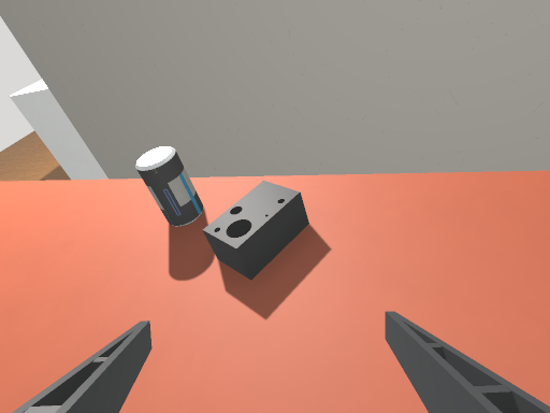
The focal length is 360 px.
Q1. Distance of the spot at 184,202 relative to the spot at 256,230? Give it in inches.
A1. 7 inches

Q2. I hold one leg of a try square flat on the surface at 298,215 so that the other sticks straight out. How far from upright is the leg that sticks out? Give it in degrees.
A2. 90 deg

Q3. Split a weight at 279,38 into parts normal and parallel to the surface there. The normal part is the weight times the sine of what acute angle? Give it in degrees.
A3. 0 deg

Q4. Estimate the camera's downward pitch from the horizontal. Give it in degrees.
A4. 36 deg

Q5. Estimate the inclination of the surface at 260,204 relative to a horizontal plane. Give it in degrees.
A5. 0 deg

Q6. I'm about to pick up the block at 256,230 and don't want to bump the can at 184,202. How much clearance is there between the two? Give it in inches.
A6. 4 inches

